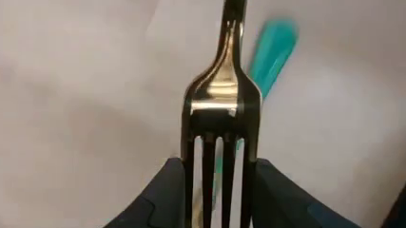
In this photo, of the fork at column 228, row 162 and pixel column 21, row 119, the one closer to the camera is the fork at column 228, row 162.
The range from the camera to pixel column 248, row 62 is 190 mm.
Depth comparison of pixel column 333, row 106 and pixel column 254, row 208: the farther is pixel column 333, row 106.
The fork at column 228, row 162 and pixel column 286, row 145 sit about 113 mm from each other.
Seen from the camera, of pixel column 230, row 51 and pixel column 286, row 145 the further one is pixel column 286, row 145.
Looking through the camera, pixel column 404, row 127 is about 210 mm away.
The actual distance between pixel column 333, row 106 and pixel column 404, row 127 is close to 53 mm.
